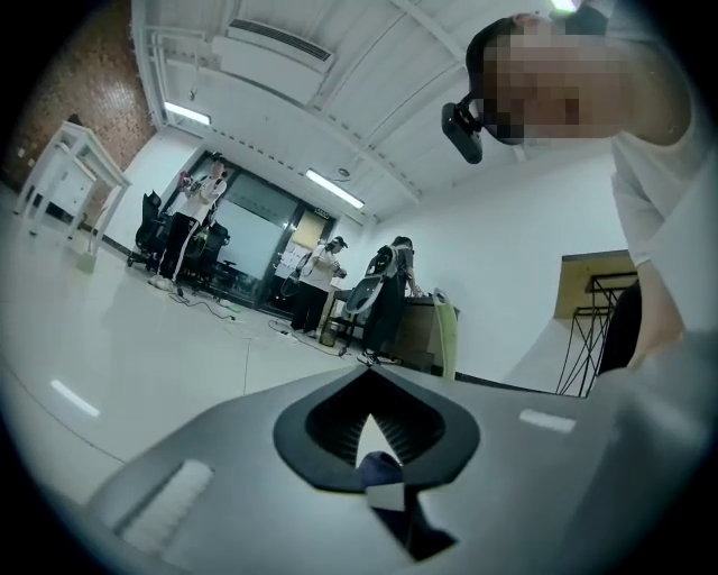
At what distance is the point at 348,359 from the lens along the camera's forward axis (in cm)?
144.3

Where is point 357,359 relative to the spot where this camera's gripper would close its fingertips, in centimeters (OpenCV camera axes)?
(-6.5, 67.8, 143.8)

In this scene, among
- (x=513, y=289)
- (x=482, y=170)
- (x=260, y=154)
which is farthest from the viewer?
(x=260, y=154)

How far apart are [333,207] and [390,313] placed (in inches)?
120.13

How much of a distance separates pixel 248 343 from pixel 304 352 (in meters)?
0.44

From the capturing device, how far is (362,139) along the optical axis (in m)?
2.13

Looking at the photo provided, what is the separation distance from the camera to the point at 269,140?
92.50 inches

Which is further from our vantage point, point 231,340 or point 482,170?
point 482,170

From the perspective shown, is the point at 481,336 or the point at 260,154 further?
the point at 260,154

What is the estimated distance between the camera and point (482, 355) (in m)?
1.30

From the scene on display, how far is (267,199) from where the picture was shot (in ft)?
10.31

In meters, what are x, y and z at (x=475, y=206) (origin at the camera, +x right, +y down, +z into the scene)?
(1.492, -1.044, 1.901)

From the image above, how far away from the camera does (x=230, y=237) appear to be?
2.72 m

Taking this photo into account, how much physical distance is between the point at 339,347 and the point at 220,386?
5.332 ft

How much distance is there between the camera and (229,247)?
270.5 cm

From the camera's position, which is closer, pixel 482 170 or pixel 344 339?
pixel 482 170

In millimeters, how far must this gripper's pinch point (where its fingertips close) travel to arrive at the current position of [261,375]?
716

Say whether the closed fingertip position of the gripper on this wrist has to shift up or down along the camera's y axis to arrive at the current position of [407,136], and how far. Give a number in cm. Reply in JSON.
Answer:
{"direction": "up", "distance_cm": 216.0}

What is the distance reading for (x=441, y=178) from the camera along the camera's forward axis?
2.38 m

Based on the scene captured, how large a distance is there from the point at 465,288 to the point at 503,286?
0.41 m

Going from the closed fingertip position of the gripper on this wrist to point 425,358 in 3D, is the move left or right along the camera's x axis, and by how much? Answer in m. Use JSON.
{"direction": "right", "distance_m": 0.459}

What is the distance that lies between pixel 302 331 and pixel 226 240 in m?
2.13

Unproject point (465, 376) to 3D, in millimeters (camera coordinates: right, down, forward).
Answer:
(962, 878, 1343)

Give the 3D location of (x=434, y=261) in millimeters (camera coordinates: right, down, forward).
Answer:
(959, -311, 2161)

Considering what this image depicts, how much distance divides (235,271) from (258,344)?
2.57m

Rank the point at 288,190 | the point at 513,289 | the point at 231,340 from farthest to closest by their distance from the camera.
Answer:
the point at 288,190 > the point at 513,289 > the point at 231,340

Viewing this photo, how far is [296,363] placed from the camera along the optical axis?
2.974 feet
